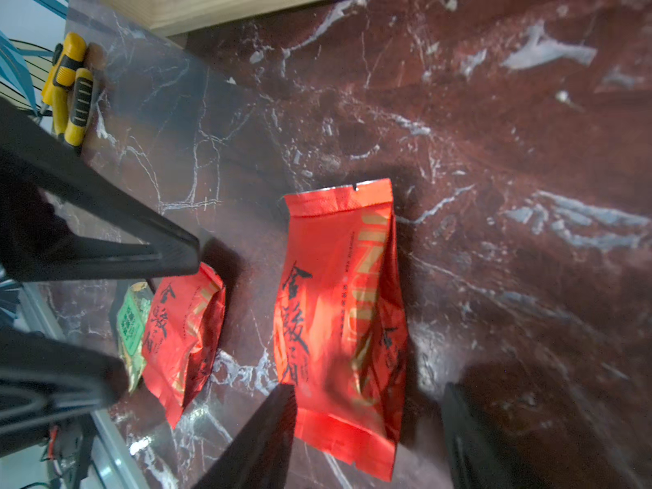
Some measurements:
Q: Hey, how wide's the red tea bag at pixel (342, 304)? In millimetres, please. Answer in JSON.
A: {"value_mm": 58}
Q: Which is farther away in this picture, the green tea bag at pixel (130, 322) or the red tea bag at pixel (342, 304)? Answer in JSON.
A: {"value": "green tea bag"}
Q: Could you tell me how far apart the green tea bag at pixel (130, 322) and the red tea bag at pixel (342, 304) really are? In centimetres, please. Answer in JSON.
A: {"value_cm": 24.1}
